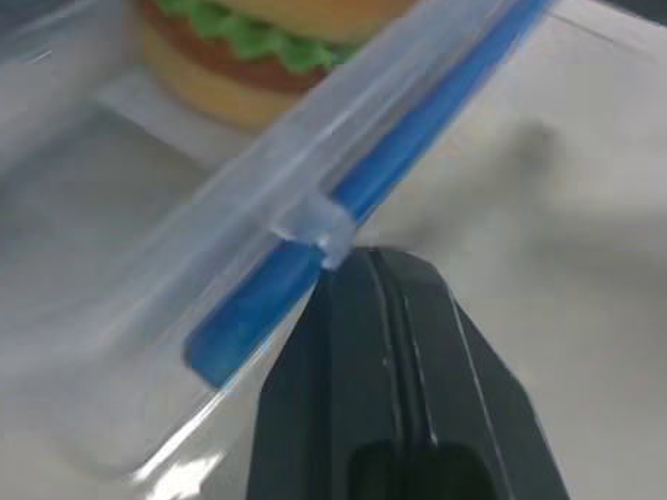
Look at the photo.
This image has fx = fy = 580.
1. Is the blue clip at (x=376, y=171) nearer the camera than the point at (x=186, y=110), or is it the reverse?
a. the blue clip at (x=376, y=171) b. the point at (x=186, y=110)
a. the blue clip at (x=376, y=171)
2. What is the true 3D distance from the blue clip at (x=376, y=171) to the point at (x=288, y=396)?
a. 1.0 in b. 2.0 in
b. 2.0 in
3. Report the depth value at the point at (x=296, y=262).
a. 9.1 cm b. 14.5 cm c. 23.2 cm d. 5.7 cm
a. 9.1 cm
